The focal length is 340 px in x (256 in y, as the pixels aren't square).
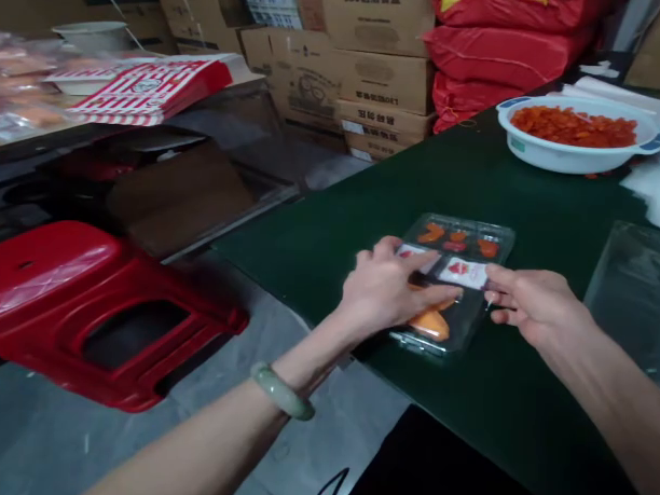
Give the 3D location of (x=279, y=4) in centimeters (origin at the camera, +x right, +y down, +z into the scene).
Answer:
(-28.4, -163.3, 156.2)

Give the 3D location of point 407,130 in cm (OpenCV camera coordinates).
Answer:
(32.5, -67.9, 136.4)

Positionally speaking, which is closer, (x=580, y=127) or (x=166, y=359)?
(x=580, y=127)

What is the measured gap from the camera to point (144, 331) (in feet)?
4.585

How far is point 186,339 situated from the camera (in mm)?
1083

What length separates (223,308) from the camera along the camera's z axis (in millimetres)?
1192

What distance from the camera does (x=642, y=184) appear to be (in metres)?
0.410

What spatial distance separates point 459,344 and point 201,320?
890 millimetres

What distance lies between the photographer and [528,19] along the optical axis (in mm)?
706

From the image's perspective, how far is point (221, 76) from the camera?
0.954 metres

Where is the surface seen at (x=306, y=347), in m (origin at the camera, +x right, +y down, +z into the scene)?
(-0.013, 0.097, 0.292)

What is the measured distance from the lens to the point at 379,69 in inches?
48.05

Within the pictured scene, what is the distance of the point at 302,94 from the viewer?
5.637 ft

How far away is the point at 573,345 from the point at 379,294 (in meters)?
0.153

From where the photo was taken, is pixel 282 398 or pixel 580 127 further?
pixel 580 127

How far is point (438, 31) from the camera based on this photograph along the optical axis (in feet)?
2.973

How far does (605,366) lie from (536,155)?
16.21 inches

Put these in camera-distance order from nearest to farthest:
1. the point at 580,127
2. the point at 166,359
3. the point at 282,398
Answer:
the point at 282,398
the point at 580,127
the point at 166,359

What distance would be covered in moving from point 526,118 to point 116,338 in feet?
4.740

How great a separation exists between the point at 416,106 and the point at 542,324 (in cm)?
132.8

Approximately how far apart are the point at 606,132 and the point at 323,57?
1.409 metres

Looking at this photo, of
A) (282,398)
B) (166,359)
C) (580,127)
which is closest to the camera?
(282,398)

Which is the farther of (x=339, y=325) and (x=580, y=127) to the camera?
(x=580, y=127)
